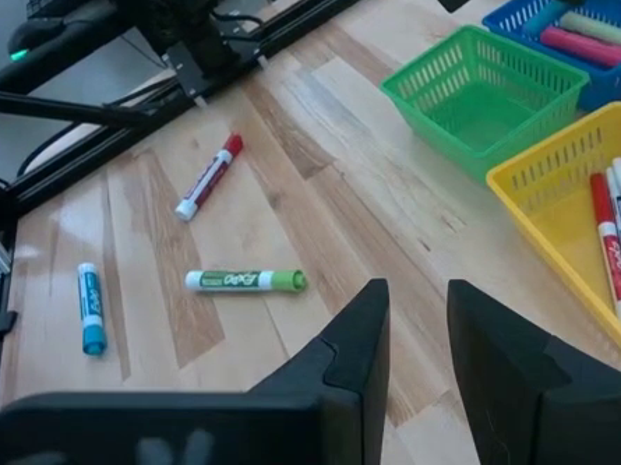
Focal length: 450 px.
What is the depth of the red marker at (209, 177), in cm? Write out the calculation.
True span ≈ 11.9 cm
Opposite edges: (180, 217), (240, 137)
Apparent span = √((240 − 180)² + (217 − 137)²) = 100 px
Distance from the camera = focal length × true span ÷ apparent span = 450 × 11.9 ÷ 100 = 53.5 cm
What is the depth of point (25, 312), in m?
0.498
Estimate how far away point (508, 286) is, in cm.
32.3
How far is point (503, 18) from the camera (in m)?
0.443
